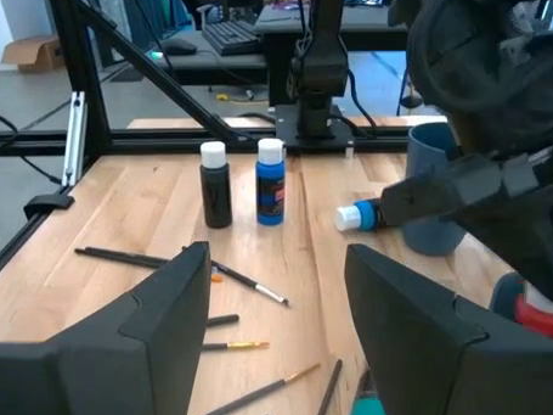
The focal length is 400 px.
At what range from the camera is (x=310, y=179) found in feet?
1.887

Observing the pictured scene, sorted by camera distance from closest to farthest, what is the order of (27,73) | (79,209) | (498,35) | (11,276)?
(498,35)
(11,276)
(79,209)
(27,73)

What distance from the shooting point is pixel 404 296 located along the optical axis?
7.7 centimetres

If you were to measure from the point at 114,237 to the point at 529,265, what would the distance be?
39.7 centimetres

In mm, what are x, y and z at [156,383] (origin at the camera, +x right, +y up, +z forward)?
(-19, -28, 60)

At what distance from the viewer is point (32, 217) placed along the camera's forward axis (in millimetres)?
483

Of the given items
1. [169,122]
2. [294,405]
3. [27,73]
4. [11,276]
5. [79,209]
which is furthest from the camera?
[27,73]

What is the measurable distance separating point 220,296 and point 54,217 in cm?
26.8

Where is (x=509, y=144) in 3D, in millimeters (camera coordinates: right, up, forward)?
(118, 32, 209)

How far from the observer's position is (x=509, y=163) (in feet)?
0.637

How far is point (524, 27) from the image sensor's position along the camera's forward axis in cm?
20.5

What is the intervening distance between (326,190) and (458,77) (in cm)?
35.1

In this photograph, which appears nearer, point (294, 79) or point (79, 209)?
point (79, 209)

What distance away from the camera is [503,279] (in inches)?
11.06

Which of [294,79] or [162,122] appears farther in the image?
[162,122]

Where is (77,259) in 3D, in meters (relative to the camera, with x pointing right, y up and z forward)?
(-0.217, -0.057, 0.412)

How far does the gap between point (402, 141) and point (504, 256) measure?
0.452 meters

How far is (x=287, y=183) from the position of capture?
0.568m

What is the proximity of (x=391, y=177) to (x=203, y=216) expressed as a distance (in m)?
0.279

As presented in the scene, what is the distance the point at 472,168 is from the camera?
0.189 metres

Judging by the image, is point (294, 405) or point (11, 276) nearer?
point (294, 405)

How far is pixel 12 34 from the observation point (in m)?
4.380

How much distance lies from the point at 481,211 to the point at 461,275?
0.220m
